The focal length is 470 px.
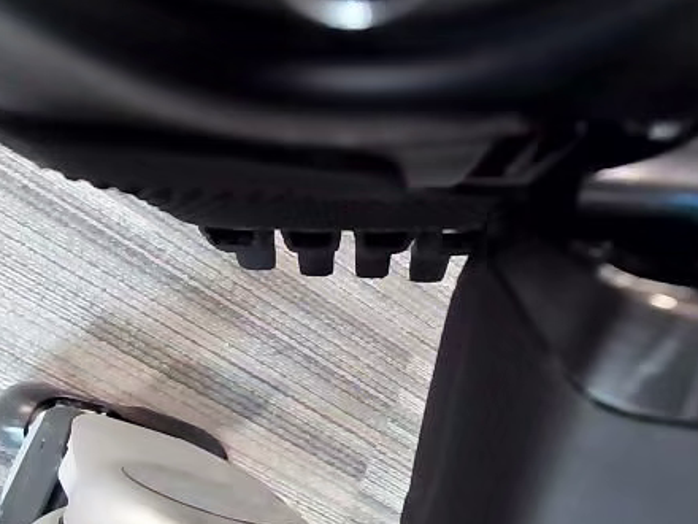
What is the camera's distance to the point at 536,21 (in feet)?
0.142

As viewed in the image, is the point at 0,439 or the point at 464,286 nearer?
the point at 464,286

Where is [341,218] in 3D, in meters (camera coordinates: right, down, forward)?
(-0.001, -0.007, 0.075)

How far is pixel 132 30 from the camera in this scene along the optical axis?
0.045 meters

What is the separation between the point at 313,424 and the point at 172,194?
1.323 ft

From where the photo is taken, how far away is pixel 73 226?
1.358 ft

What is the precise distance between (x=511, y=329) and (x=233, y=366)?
407 millimetres

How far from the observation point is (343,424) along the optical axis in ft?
1.457

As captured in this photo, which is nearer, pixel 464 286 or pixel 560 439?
pixel 560 439

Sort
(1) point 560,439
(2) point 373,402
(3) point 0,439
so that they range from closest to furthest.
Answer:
(1) point 560,439, (3) point 0,439, (2) point 373,402

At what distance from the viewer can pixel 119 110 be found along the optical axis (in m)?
0.050

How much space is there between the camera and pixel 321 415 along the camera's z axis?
0.439 m

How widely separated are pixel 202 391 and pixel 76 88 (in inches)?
15.74

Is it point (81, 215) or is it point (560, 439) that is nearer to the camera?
point (560, 439)

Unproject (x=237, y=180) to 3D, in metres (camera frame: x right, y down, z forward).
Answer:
(-0.014, -0.010, 0.062)

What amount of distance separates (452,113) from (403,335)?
0.453 m

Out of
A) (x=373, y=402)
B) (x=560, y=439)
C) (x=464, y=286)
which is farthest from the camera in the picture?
(x=373, y=402)

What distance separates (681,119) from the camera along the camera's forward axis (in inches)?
1.91

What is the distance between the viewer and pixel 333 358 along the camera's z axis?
0.458 meters

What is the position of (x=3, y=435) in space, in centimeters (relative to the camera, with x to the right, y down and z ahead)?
(-27.4, 13.8, 36.4)

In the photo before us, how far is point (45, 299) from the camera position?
394 mm

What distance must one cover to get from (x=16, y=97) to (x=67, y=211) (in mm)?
422

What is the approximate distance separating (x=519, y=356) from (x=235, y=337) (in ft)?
1.345
